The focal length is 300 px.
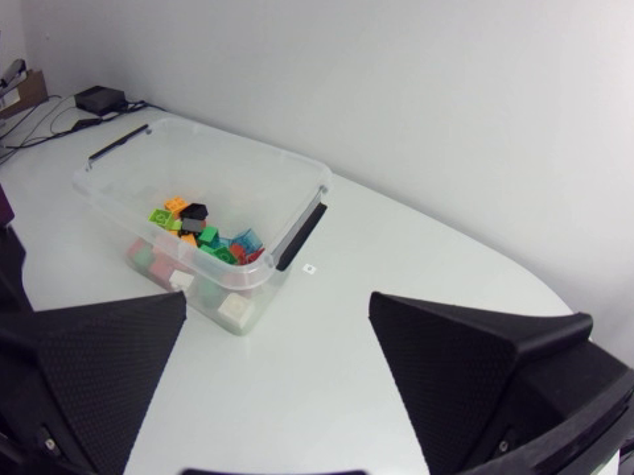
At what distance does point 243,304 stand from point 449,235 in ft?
1.474

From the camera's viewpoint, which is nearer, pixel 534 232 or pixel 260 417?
pixel 260 417

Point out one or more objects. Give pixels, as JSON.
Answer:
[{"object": "clear plastic container", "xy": [296, 189]}]

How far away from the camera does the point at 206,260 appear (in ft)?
0.736

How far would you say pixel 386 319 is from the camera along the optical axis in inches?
4.06

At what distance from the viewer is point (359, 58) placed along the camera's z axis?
483 millimetres

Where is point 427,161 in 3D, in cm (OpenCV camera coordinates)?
(21.9, -14.5, 55.0)

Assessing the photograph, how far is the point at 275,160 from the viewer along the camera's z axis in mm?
359

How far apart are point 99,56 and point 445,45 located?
1223 millimetres

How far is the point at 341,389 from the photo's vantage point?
33.5cm

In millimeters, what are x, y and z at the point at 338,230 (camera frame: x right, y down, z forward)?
(39, -13, 531)

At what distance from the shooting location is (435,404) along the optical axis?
0.235 feet

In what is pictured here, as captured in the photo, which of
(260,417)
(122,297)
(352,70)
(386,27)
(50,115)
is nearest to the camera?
(260,417)

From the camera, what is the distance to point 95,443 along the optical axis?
0.144ft

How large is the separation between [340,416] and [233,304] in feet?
0.608

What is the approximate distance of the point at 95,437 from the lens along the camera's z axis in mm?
45

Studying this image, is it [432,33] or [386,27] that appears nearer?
[432,33]

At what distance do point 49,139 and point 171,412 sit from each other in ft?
3.019
